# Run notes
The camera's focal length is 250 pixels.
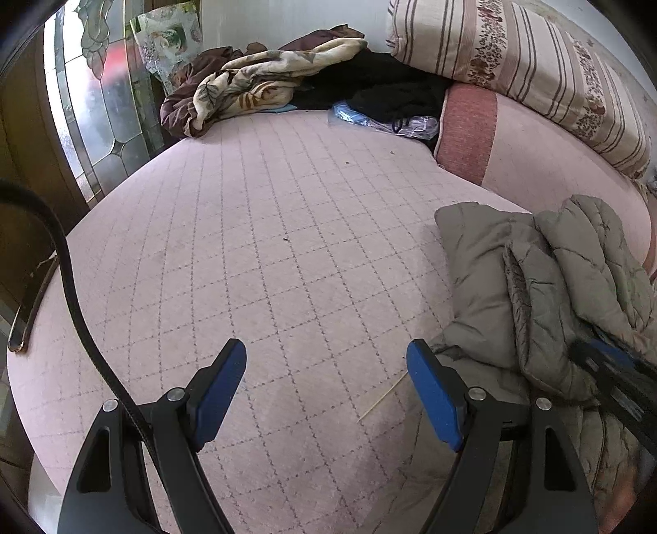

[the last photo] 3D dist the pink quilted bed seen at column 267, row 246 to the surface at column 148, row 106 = 0.81 meters.
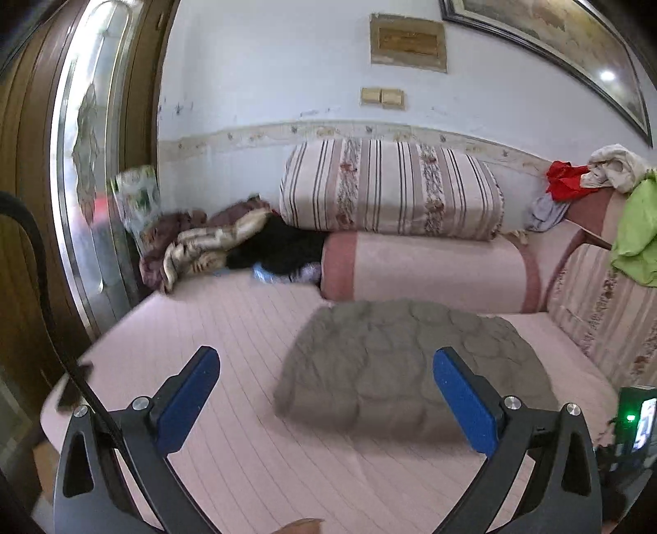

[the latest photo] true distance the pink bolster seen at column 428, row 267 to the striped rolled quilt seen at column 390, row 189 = 0.27 meters.
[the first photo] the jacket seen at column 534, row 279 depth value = 0.15 meters.
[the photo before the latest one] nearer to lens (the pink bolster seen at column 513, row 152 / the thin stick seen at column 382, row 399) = The thin stick.
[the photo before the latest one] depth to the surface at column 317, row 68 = 0.43 meters.
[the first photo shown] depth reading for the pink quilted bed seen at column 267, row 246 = 0.25 meters.
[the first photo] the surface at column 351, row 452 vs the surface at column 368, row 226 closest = The surface at column 351, row 452.
